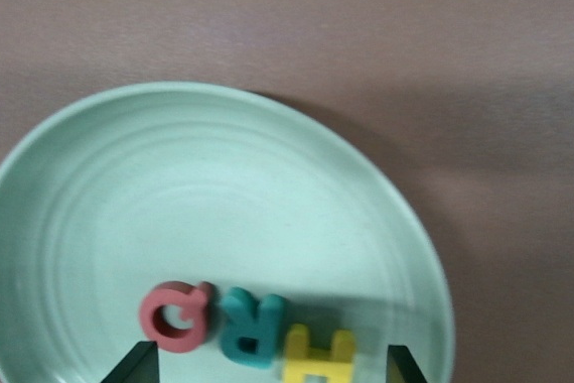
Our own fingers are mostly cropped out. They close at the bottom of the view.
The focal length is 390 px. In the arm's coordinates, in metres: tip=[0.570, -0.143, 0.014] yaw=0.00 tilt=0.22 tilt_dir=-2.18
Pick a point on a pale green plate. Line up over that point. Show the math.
Pale green plate: at (148, 184)
Going straight down, the gripper lands at: (276, 355)
Offset right in the image ≈ -0.055 m
Offset up in the image ≈ 0.074 m
Image right, in the arm's axes = (cos(yaw), sin(yaw)) = (cos(0.00), sin(0.00)) = (1.000, 0.000)
Image up, in the arm's axes = (-sin(yaw), cos(yaw)) = (0.000, 1.000)
Move = offset right × image right + offset up × image up = -0.055 × (1.000, 0.000) + 0.074 × (0.000, 1.000) = (-0.055, 0.074) m
Goal = tip + move = (0.570, -0.143) + (-0.055, 0.074) = (0.515, -0.069) m
Length of the move = √((-0.055)² + 0.074²) = 0.092 m
Lined up before moving (within 0.02 m)? 0.092 ≥ 0.02, so no
